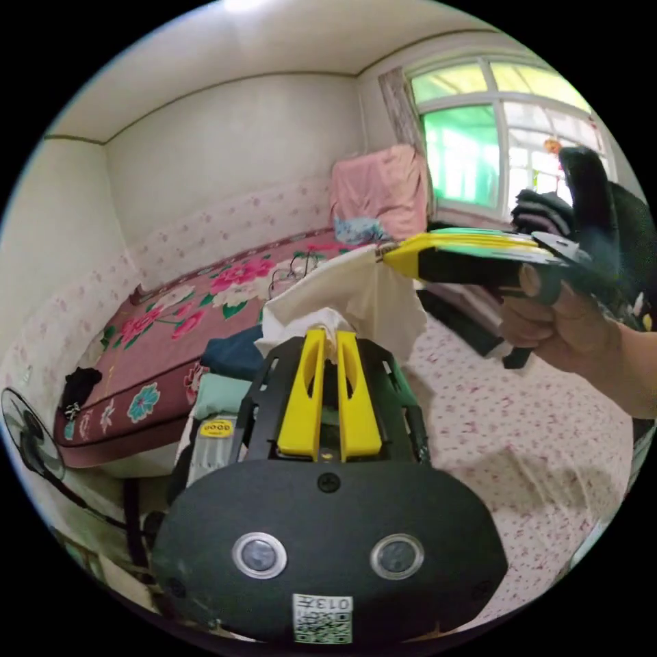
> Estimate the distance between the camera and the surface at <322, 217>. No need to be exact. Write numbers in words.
Seventy-one inches.
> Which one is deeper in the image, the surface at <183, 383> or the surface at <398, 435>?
The surface at <183, 383>.
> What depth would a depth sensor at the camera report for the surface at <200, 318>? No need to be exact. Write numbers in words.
Thirty inches.
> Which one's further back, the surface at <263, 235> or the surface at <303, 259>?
The surface at <263, 235>.
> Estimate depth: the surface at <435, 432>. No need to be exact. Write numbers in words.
Ten inches.
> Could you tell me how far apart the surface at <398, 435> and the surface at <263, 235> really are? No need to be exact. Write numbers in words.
Seventy-eight inches.
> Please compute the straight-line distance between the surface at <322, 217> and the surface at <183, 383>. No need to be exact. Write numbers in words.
Seventy-seven inches.
